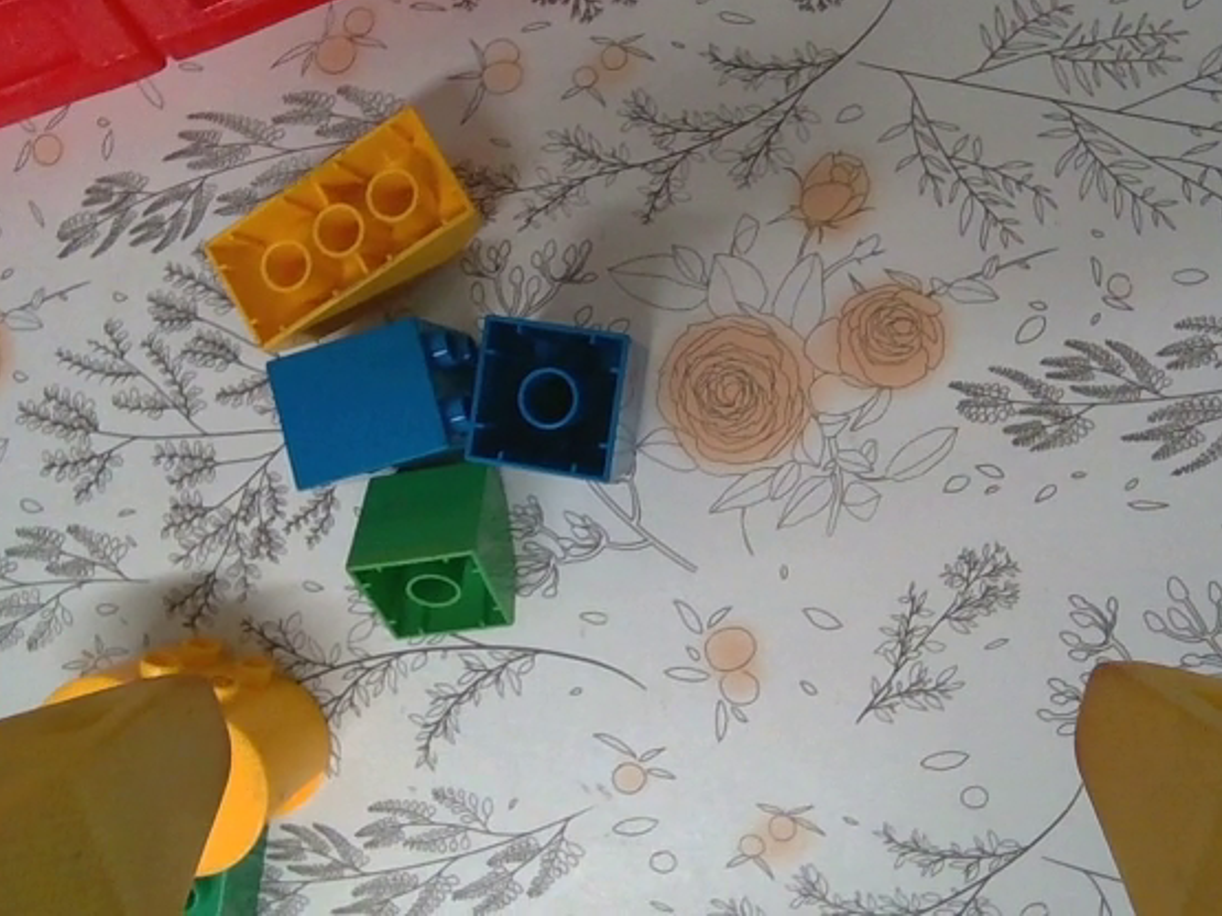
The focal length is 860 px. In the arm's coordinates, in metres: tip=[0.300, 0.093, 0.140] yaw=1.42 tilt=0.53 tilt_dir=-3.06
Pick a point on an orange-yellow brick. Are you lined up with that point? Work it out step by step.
Orange-yellow brick: pixel (344, 223)
Going straight down, the gripper lands at: (715, 562)
Error right in the image ≈ -0.090 m
Error up in the image ≈ 0.086 m
Image right, in the arm's axes = (cos(yaw), sin(yaw)) = (cos(1.42), sin(1.42)) = (0.150, 0.989)
Image up, in the arm's axes = (-sin(yaw), cos(yaw)) = (-0.989, 0.150)
Move = error right × image right + error up × image up = -0.090 × (0.150, 0.989) + 0.086 × (-0.989, 0.150) = (-0.099, -0.076) m
Target = tip + move = (0.300, 0.093) + (-0.099, -0.076) = (0.201, 0.017) m
Distance to move = √((-0.099)² + (-0.076)²) = 0.125 m
Lined up (within 0.02 m)? 0.125 ≥ 0.02, so no
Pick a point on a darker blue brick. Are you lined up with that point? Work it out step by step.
Darker blue brick: pixel (553, 395)
Going straight down, the gripper lands at: (715, 562)
Error right in the image ≈ -0.032 m
Error up in the image ≈ 0.041 m
Image right, in the arm's axes = (cos(yaw), sin(yaw)) = (cos(1.42), sin(1.42)) = (0.150, 0.989)
Image up, in the arm's axes = (-sin(yaw), cos(yaw)) = (-0.989, 0.150)
Move = error right × image right + error up × image up = -0.032 × (0.150, 0.989) + 0.041 × (-0.989, 0.150) = (-0.045, -0.025) m
Target = tip + move = (0.300, 0.093) + (-0.045, -0.025) = (0.255, 0.068) m
Distance to move = √((-0.045)² + (-0.025)²) = 0.051 m
Lined up (within 0.02 m)? 0.051 ≥ 0.02, so no
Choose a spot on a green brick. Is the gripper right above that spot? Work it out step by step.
Green brick: pixel (434, 549)
Going straight down, the gripper lands at: (715, 562)
Error right in the image ≈ -0.063 m
Error up in the image ≈ 0.007 m
Image right, in the arm's axes = (cos(yaw), sin(yaw)) = (cos(1.42), sin(1.42)) = (0.150, 0.989)
Image up, in the arm's axes = (-sin(yaw), cos(yaw)) = (-0.989, 0.150)
Move = error right × image right + error up × image up = -0.063 × (0.150, 0.989) + 0.007 × (-0.989, 0.150) = (-0.016, -0.061) m
Target = tip + move = (0.300, 0.093) + (-0.016, -0.061) = (0.284, 0.032) m
Distance to move = √((-0.016)² + (-0.061)²) = 0.063 m
Lined up (within 0.02 m)? 0.063 ≥ 0.02, so no
